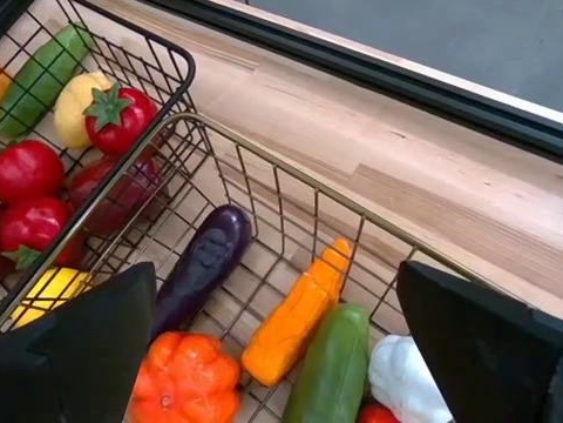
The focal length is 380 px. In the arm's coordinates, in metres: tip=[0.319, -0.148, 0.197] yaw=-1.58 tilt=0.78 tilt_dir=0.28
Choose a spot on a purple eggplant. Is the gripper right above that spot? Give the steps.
Purple eggplant: at (211, 261)
Spot straight below the gripper: (328, 330)
Gap right in the picture ≈ -0.088 m
Gap up in the picture ≈ 0.055 m
Picture right, in the arm's axes = (cos(yaw), sin(yaw)) = (cos(-1.58), sin(-1.58)) = (-0.009, -1.000)
Picture up, in the arm's axes = (-sin(yaw), cos(yaw)) = (1.000, -0.009)
Move = gap right × picture right + gap up × picture up = -0.088 × (-0.009, -1.000) + 0.055 × (1.000, -0.009) = (0.056, 0.088) m
New position = tip + move = (0.319, -0.148) + (0.056, 0.088) = (0.375, -0.060) m
Distance to move = √(0.056² + 0.088²) = 0.104 m
Lined up (within 0.02 m)? 0.104 ≥ 0.02, so no
